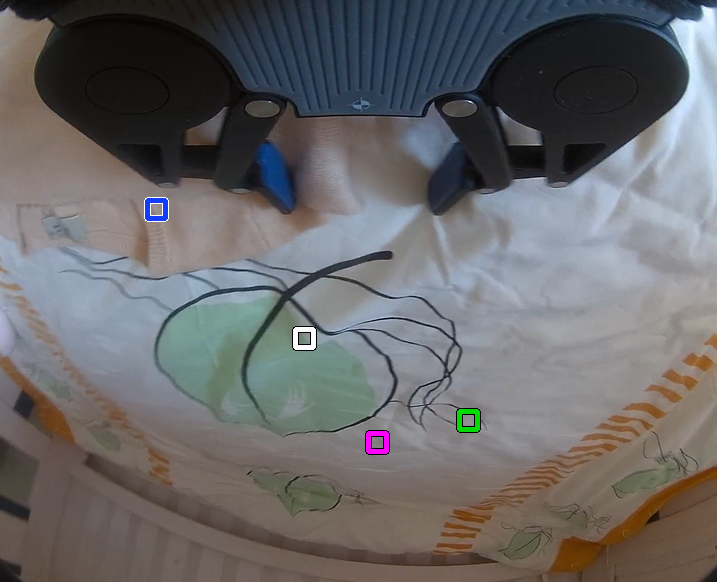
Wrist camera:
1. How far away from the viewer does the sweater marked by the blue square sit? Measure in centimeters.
approximately 15.5 cm
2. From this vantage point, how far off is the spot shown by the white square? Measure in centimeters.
approximately 22.1 cm
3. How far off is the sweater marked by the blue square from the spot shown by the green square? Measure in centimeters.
approximately 32.0 cm
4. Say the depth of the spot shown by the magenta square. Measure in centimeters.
approximately 37.1 cm
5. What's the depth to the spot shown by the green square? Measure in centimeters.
approximately 30.4 cm
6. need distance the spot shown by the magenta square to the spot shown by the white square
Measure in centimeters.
approximately 22.4 cm
